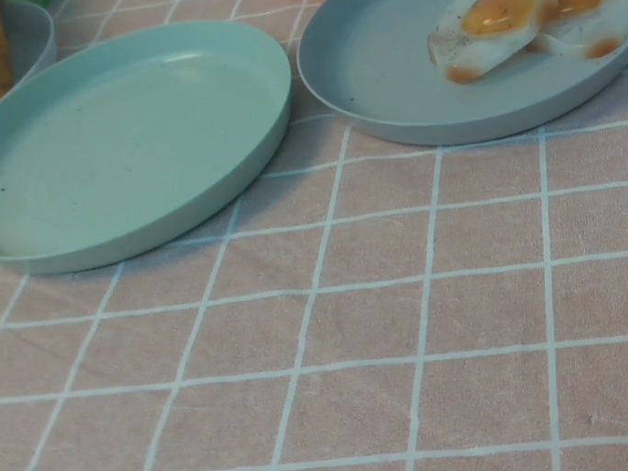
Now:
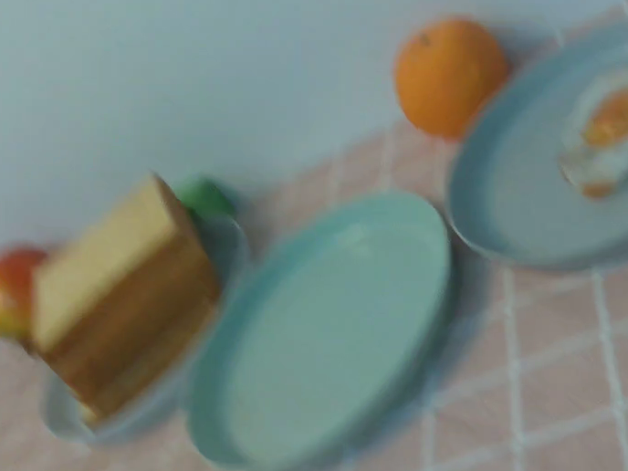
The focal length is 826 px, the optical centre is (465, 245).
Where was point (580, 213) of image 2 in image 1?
[437, 91]
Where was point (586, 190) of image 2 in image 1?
[450, 72]
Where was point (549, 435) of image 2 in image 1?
[347, 291]
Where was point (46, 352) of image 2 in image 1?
out of view
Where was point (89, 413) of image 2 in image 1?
out of view
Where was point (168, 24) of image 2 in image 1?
out of view
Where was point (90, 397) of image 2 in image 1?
out of view
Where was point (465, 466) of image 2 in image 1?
[249, 305]
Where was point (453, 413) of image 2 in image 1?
[249, 253]
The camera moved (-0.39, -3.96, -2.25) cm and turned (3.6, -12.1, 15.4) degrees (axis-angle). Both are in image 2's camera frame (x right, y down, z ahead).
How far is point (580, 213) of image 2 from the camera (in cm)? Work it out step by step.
Match in image 1: (437, 91)
Lens distortion: small
With the camera's turn undone = (437, 91) rotated by (-3.6, 12.1, -15.4) degrees = (577, 132)
Shift in y = 132 - 213 = -81 px
Pixels from centre = 132 - 245 = -113 px
Depth = (focal length · move down - pixels from centre · move ahead) / shift = (826 · (-3.96) - (-113) · (-2.25)) / (-81) = (-3270.96 - 254.25) / (-81) = -3525.21 / (-81) = 43.5 cm
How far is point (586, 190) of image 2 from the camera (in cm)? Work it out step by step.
Match in image 1: (450, 72)
Lens distortion: small
With the camera's turn undone = (450, 72) rotated by (-3.6, 12.1, -15.4) degrees = (584, 110)
Shift in y = 110 - 190 = -80 px
Pixels from centre = 110 - 245 = -135 px
Depth = (focal length · move down - pixels from centre · move ahead) / shift = (826 · (-3.96) - (-135) · (-2.25)) / (-80) = (-3270.96 - 303.75) / (-80) = -3574.71 / (-80) = 44.7 cm
